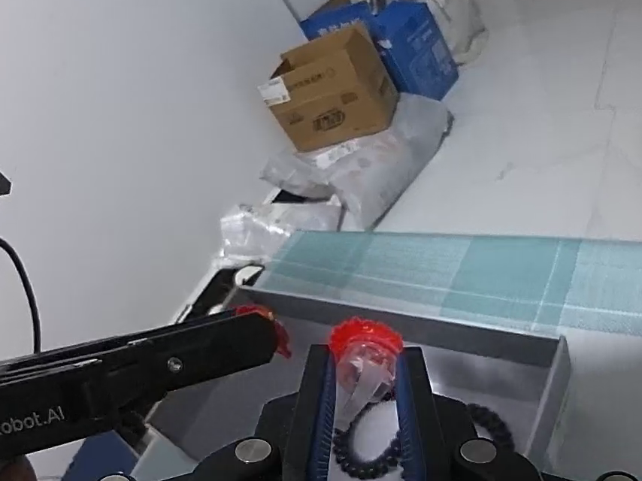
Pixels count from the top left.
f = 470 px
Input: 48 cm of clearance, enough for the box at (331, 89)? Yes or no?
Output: Yes.
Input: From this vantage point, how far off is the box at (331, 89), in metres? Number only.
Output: 1.021
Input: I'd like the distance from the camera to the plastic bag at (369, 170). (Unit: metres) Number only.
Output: 1.017
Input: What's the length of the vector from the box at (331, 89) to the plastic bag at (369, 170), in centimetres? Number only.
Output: 21.0
